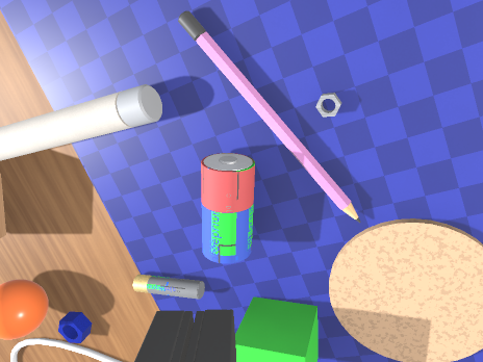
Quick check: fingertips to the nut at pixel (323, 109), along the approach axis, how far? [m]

Around 0.080 m.

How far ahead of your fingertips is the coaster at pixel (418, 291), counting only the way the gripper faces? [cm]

Around 6.5 cm.

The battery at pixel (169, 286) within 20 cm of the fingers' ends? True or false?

True.

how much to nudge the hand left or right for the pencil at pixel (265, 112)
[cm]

2.1 cm to the right.

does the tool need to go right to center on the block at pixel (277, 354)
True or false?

True.

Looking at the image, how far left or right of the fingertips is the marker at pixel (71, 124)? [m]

0.078 m to the left.

